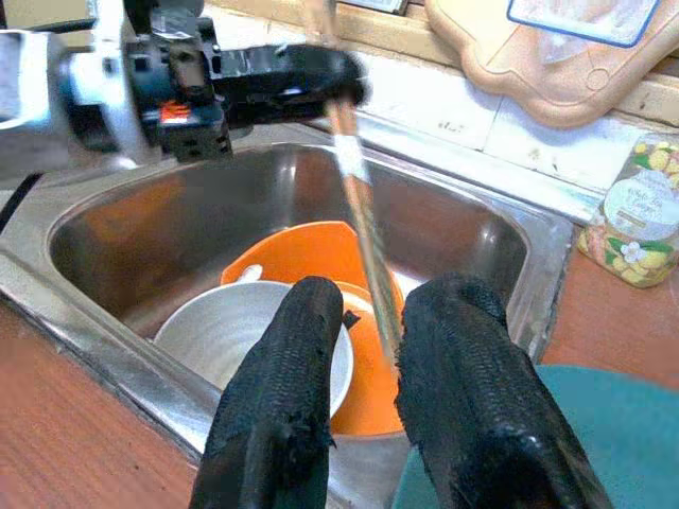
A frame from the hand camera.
far object the surface at <184, 179> vs the surface at <131, 92>:
surface at <184, 179>
foreground pick, the surface at <255, 123> vs the surface at <577, 75>:
surface at <255, 123>
camera depth of the surface at <499, 143> (m):
0.528
measured depth of the surface at <660, 20> (m):
0.398
dist the surface at <206, 334> to the surface at <184, 179> (m):
0.176
the surface at <206, 334> distance from viewpoint (m):
0.380
est. distance the surface at <131, 92> to the surface at <255, 123> (m):
0.056
